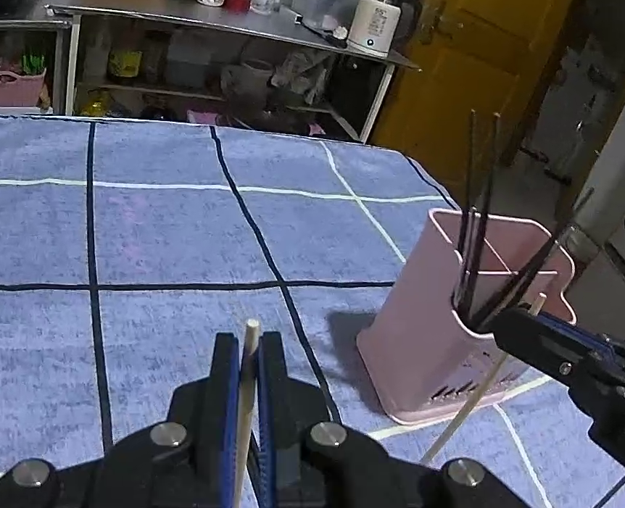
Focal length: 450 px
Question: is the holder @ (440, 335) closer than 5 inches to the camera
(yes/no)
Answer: no

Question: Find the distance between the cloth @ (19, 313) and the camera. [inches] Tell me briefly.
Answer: Approximately 10.9 inches.

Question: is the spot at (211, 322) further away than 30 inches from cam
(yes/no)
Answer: no

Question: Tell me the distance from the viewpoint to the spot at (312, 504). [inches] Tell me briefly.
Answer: Estimated at 2.8 inches.

